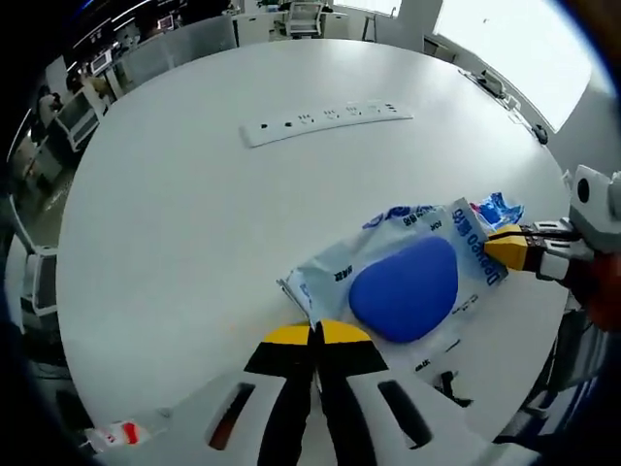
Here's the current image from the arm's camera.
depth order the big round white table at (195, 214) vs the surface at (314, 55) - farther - the surface at (314, 55)
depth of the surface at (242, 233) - 19 cm
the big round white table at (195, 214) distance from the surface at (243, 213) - 5 cm
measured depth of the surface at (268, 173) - 22 cm
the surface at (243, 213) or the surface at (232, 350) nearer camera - the surface at (232, 350)
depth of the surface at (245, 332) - 15 cm
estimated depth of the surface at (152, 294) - 15 cm
